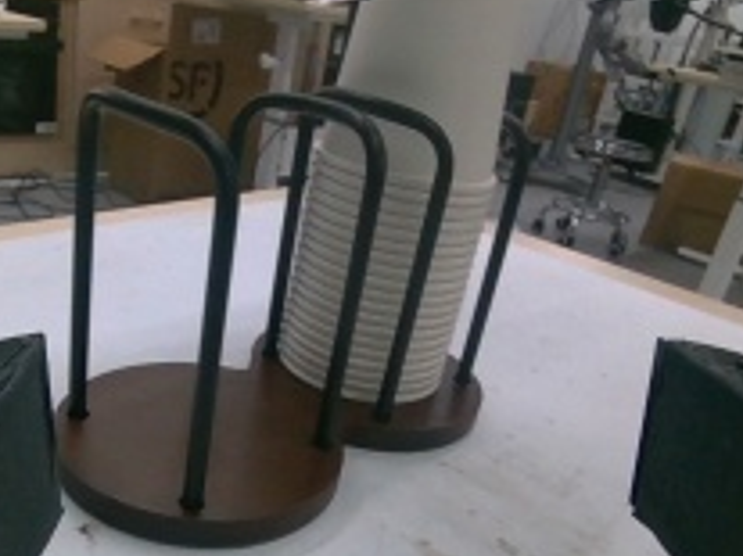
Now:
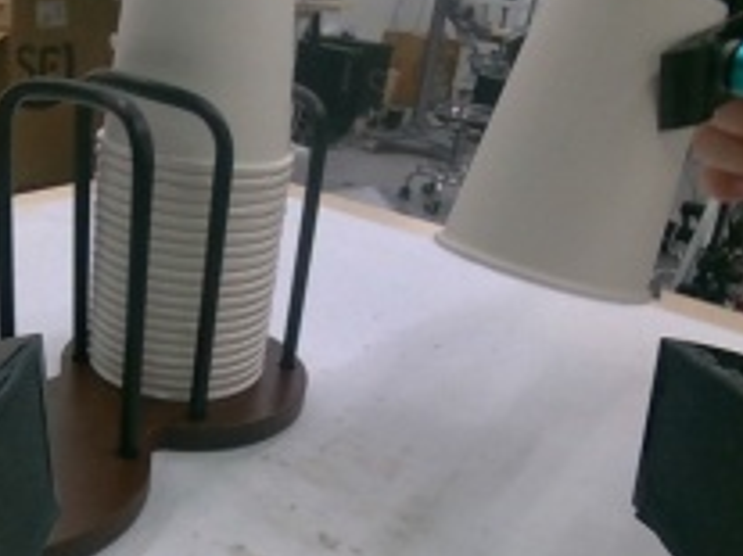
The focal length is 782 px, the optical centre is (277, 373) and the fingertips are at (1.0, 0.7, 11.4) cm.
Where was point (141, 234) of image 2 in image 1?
[364, 243]
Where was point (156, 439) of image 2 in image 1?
[343, 435]
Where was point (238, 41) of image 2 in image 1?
[466, 65]
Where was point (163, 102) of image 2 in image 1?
[390, 119]
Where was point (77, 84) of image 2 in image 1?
[313, 99]
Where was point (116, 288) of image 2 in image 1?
[321, 292]
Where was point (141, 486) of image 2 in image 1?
[334, 476]
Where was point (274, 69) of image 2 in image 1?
[490, 95]
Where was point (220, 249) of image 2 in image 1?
[427, 261]
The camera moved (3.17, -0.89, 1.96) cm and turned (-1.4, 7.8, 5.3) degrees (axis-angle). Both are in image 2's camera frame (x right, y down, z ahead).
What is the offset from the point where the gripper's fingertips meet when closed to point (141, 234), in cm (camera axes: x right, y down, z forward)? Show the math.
Match in image 1: (364, 243)
Lens distortion: small
Corrected for the turn = (364, 243) rotated by (1.4, -7.8, -5.3) degrees = (244, 221)
Disparity in x = 244 − 141 = 103 px
Pixels from centre = 244 − 277 = -33 px
Depth = (focal length × move right − pixels from centre × move ahead) / disparity = (782 × 3.17 − (-33) × 1.96) / 103 = (2478.94 − (-64.68)) / 103 = 2543.62 / 103 = 24.7 cm
Right of the camera = (x − centre x) × depth / focal length = (141 − 277) × 24.7 / 782 = -4.3 cm
Down from the camera = (y − centre y) × depth / focal length = (234 − 373) × 24.7 / 782 = -4.4 cm
Offset = (right, down, depth) − fingertips = (-4.3, -4.4, 24.7) − (1.0, 0.7, 11.4) = (-5.3, -5.1, 13.3) cm
Between the fingers? no
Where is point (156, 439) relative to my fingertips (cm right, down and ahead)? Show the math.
Match in image 1: (343, 435)
Lens distortion: small
Corrected for the turn = (343, 435) rotated by (1.4, -7.8, -5.3) degrees = (241, 414)
Disparity in x = 241 − 156 = 85 px
Pixels from centre = 241 − 277 = -36 px
Depth = (focal length × move right − pixels from centre × move ahead) / disparity = (782 × 3.17 − (-36) × 1.96) / 85 = (2478.94 − (-70.56)) / 85 = 2549.5 / 85 = 30.0 cm
Right of the camera = (x − centre x) × depth / focal length = (156 − 277) × 30.0 / 782 = -4.6 cm
Down from the camera = (y − centre y) × depth / focal length = (439 − 373) × 30.0 / 782 = 2.5 cm
Offset = (right, down, depth) − fingertips = (-4.6, 2.5, 30.0) − (1.0, 0.7, 11.4) = (-5.6, 1.8, 18.6) cm
Between the fingers? no
